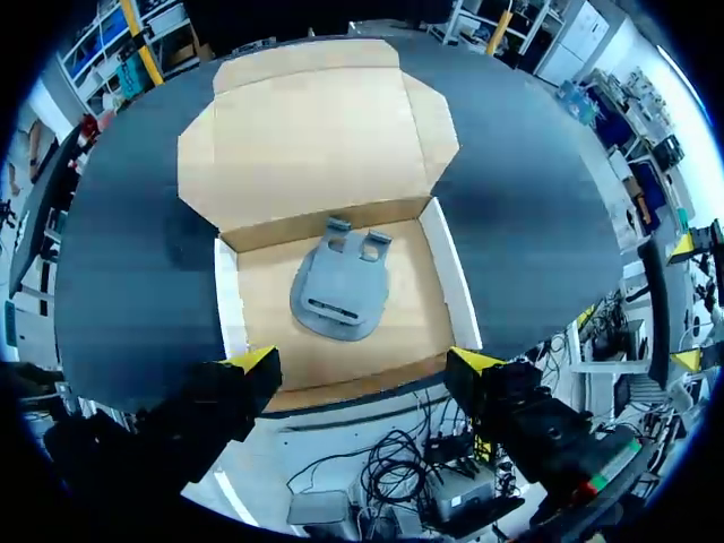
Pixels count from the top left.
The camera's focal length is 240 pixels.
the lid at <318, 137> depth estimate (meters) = 0.19
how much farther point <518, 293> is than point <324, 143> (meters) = 0.04
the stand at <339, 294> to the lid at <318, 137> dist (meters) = 0.14
